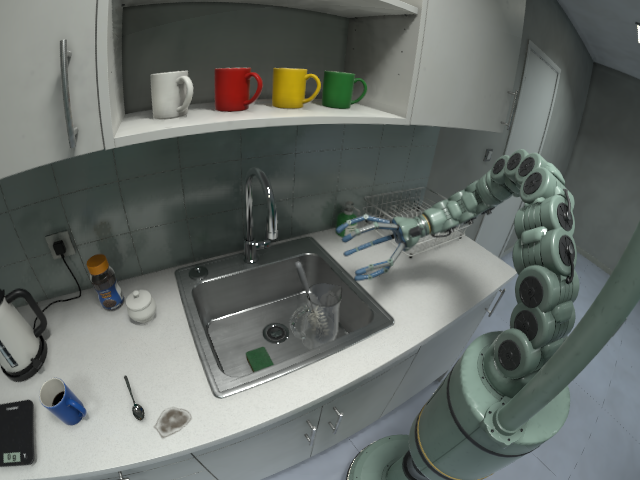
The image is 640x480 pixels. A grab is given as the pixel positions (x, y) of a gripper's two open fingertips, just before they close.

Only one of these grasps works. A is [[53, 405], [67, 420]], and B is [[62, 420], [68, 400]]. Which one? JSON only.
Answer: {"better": "A", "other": "finger_hits_object"}

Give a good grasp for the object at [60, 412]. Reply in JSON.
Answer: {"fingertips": [[53, 418], [76, 393]]}

